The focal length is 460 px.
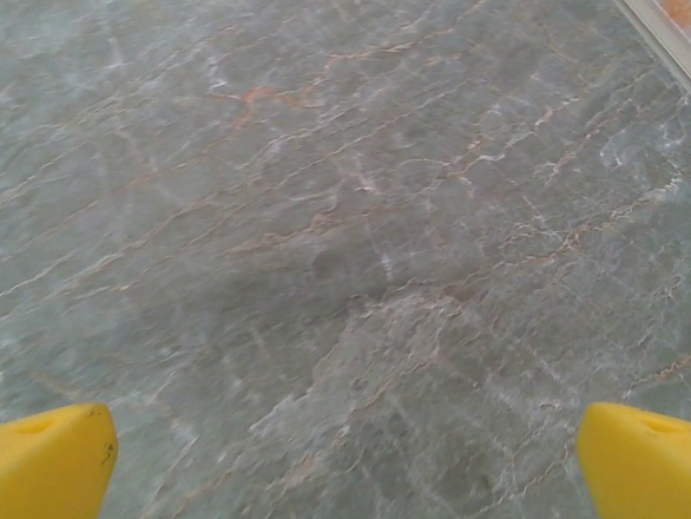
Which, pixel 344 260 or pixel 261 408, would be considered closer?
pixel 261 408

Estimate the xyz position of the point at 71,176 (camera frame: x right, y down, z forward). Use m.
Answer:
(-0.136, -0.041, 0.226)

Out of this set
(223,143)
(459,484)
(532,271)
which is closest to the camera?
(459,484)

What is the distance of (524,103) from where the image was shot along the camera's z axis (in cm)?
22.9

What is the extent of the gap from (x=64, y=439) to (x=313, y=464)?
0.357 feet

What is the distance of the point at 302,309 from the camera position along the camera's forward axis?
0.195 m

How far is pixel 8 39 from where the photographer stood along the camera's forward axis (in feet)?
0.867

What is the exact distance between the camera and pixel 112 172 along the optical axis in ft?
0.738

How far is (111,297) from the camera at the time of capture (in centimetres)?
20.0

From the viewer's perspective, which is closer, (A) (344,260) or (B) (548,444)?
(B) (548,444)

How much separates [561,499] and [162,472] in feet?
0.479

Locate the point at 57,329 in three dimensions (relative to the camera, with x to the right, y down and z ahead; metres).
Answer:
(-0.124, 0.030, 0.196)

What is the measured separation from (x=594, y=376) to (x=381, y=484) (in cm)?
9.2

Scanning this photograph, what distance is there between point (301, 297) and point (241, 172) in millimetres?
71

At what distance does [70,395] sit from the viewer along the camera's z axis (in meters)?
0.185

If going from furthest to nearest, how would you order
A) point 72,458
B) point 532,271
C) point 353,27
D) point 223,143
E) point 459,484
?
1. point 353,27
2. point 223,143
3. point 532,271
4. point 459,484
5. point 72,458

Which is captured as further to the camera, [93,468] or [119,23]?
[119,23]

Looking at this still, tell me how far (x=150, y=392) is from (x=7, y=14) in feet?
0.827

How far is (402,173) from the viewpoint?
0.712ft

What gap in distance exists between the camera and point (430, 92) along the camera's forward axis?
9.25 inches

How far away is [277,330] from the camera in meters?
0.191

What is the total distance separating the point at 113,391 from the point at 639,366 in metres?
0.209

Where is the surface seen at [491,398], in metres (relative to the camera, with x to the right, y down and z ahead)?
(0.056, 0.053, 0.178)
